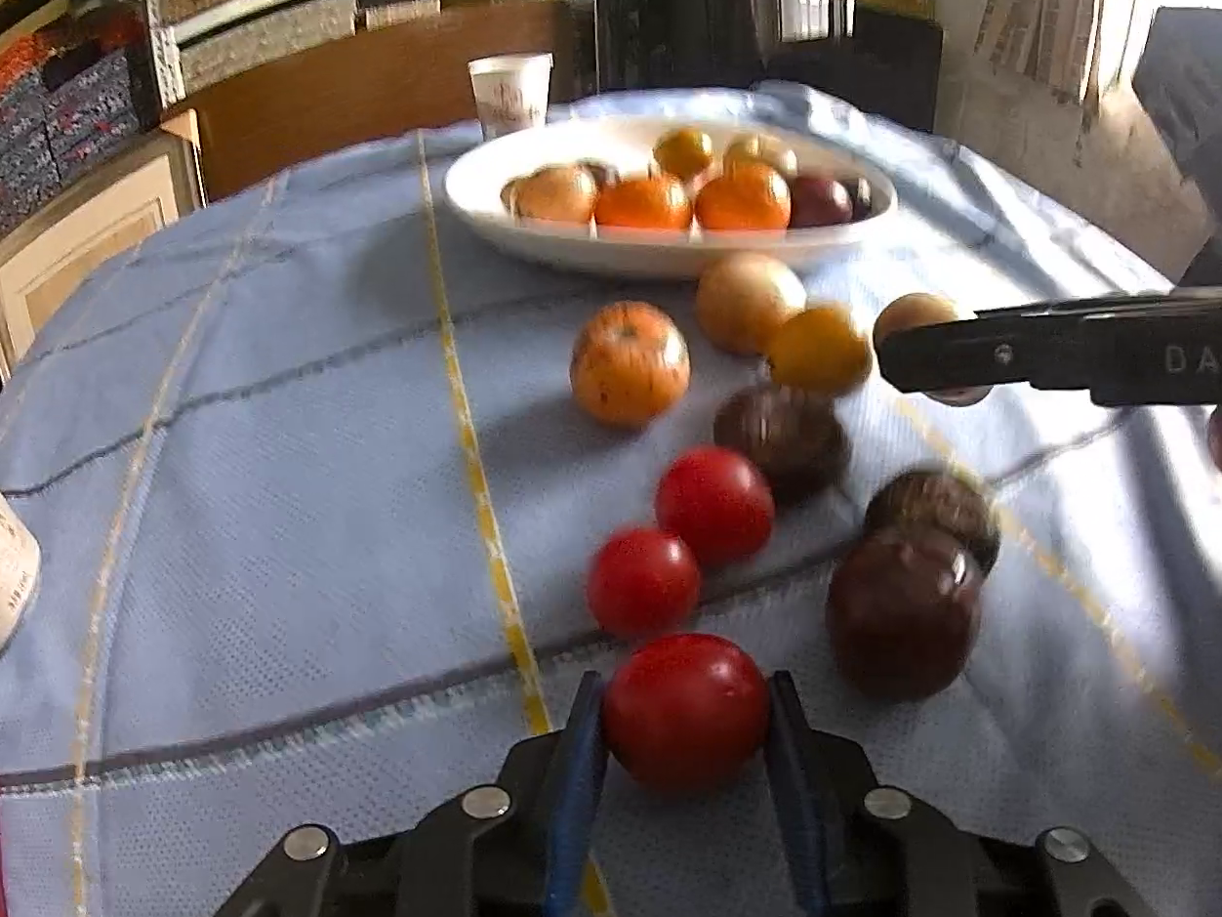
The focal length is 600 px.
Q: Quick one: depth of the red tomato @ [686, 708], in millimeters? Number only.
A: 102
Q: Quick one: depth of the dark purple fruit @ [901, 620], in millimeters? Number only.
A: 122
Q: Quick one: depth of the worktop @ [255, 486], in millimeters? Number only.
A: 176
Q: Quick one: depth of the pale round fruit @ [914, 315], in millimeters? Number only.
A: 162
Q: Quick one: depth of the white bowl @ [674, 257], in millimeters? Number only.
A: 228
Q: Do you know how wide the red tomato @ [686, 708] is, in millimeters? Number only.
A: 30
